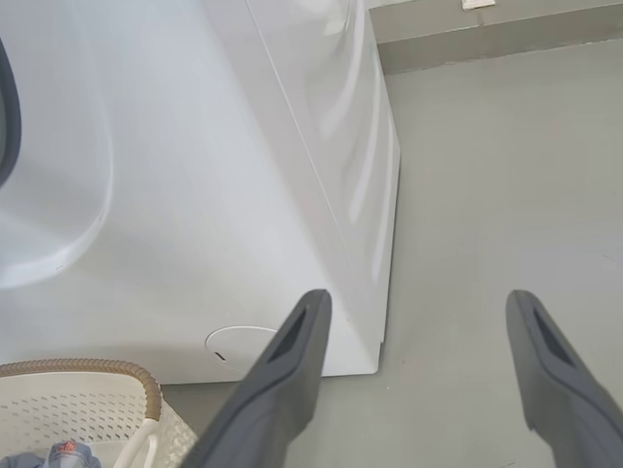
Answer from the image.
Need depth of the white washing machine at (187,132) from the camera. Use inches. 10.4 inches
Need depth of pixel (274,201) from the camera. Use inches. 11.4 inches
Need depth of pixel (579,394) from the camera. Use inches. 2.6 inches
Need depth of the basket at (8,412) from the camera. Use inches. 19.9 inches
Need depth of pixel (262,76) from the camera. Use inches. 10.2 inches
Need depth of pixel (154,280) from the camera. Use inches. 15.0 inches
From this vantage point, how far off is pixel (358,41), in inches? 19.3 inches
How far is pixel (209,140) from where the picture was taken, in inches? 10.4 inches
